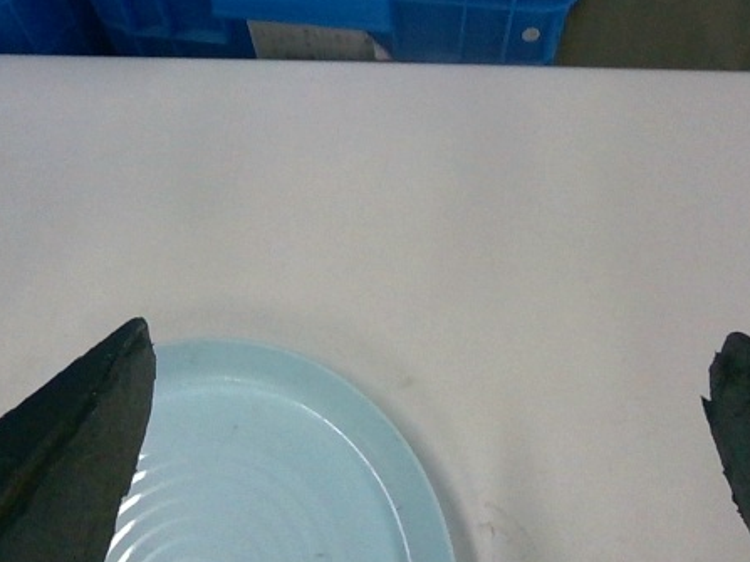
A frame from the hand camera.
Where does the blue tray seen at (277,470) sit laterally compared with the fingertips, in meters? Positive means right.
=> -0.045
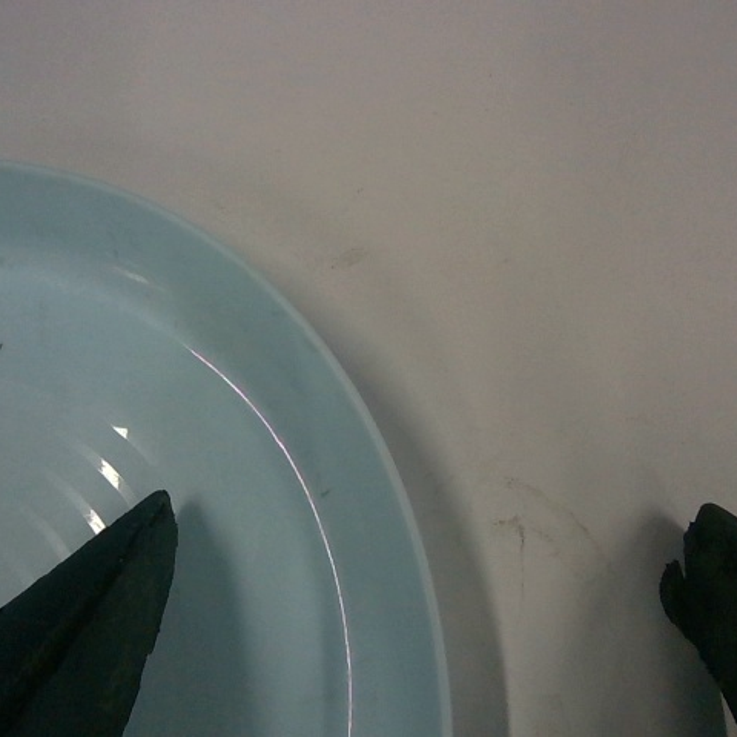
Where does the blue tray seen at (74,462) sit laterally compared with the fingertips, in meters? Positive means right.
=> -0.060
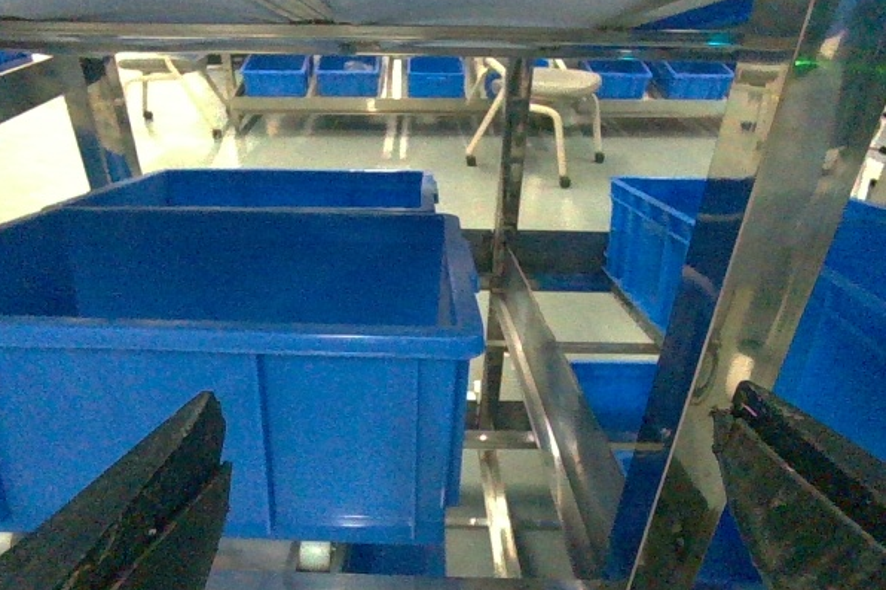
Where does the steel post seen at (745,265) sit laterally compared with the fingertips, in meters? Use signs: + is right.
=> 0.122
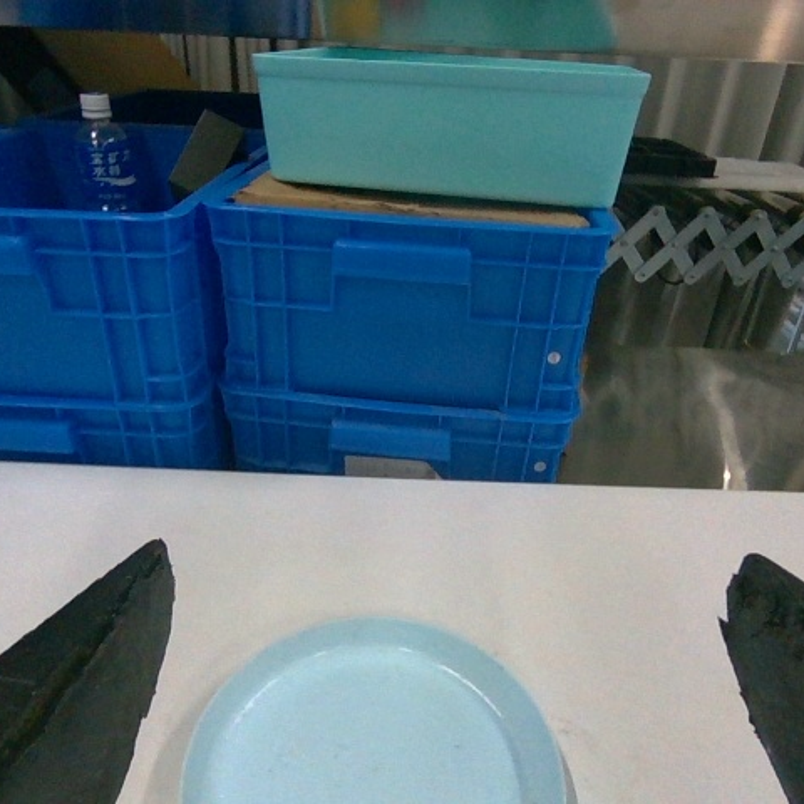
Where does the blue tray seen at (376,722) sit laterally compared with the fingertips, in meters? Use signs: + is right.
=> -0.018
